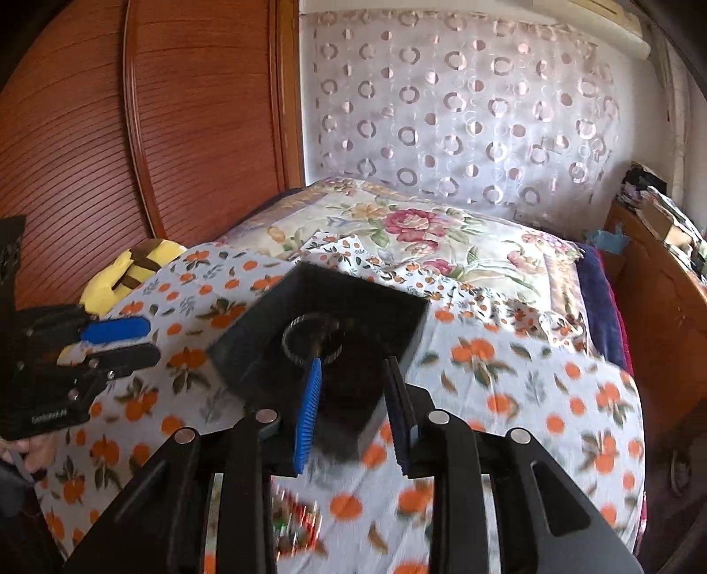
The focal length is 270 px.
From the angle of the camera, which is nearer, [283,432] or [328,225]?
[283,432]

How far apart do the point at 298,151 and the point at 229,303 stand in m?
2.13

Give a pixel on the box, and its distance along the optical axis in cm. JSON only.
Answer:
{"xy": [241, 347], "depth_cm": 20.4}

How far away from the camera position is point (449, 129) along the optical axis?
1.51m

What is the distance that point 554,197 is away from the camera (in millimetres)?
1406

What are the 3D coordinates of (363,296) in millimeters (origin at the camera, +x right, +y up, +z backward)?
(9, 2, -233)

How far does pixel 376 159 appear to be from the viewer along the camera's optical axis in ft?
6.17

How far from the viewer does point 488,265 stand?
82.2 cm

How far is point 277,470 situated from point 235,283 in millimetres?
300

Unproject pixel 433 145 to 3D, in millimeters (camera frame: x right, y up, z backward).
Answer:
(570, 1072, -1632)

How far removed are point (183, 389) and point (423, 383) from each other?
215 millimetres

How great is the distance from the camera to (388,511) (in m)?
0.14

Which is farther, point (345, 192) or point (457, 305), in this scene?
point (345, 192)

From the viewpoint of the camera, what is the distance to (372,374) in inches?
8.37

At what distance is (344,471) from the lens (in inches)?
6.30

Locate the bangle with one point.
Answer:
[309, 338]

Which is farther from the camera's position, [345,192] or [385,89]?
[385,89]

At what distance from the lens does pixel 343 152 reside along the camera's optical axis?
195.5 centimetres

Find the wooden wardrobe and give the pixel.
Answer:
[89,133]

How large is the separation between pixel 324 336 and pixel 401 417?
0.16m
